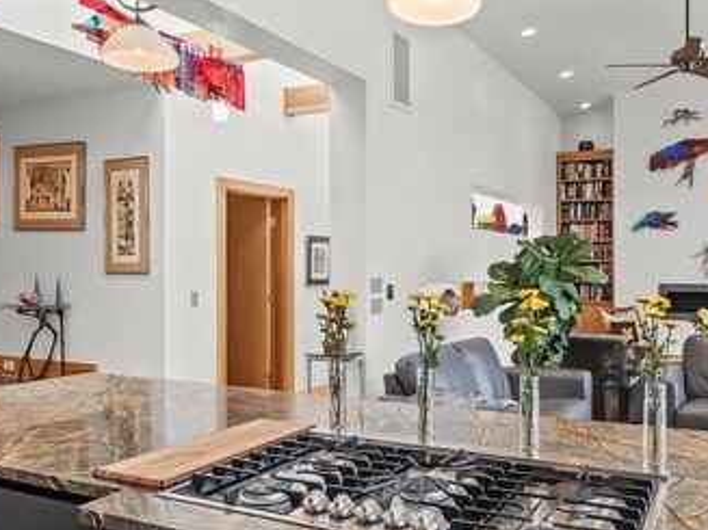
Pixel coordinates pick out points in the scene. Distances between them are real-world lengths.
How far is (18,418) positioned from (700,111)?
8307 millimetres

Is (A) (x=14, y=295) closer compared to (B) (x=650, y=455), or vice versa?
(B) (x=650, y=455)

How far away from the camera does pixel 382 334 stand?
16.2 ft

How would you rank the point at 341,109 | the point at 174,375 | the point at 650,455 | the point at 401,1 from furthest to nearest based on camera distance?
the point at 174,375 → the point at 341,109 → the point at 401,1 → the point at 650,455

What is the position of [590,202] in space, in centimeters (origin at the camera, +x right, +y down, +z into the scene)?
(342, -90, 980)

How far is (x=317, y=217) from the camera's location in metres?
7.50

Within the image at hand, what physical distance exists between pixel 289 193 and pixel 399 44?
229cm

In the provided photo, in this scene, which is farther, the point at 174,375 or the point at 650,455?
the point at 174,375

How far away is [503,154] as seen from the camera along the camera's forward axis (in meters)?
7.76

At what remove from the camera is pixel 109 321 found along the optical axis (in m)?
6.13

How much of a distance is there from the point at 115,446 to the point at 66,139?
5298mm

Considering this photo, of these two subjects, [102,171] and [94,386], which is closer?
[94,386]

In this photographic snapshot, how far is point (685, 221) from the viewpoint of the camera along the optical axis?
8181mm

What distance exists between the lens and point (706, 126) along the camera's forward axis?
8.12 metres

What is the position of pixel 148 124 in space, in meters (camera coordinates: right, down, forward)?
(-1.67, -1.15, 5.93)

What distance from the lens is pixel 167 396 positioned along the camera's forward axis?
2433 millimetres

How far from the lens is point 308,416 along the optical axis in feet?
6.72

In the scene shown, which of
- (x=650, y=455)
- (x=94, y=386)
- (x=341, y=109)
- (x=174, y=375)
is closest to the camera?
(x=650, y=455)

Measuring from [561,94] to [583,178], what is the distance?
4.60 feet

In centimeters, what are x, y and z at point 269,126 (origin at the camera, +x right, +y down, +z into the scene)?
(-80, -134, 688)

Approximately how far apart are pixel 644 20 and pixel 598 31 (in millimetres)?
447

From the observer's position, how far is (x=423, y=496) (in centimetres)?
127

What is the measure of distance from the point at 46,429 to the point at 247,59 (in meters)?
4.38
